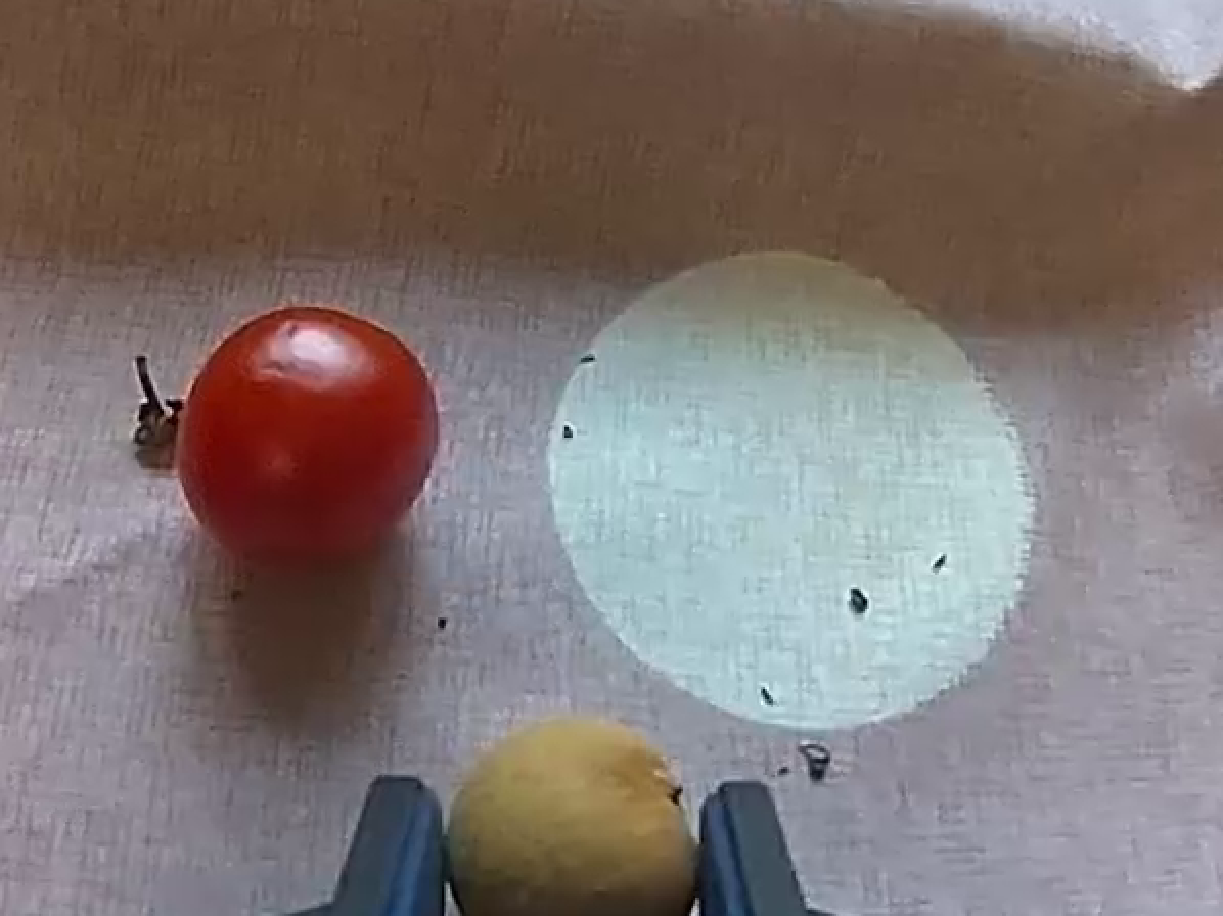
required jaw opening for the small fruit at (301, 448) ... 28 millimetres
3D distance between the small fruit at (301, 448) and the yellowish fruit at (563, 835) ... 48 millimetres
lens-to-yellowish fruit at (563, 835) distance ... 112 millimetres
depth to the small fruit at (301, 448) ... 128 millimetres
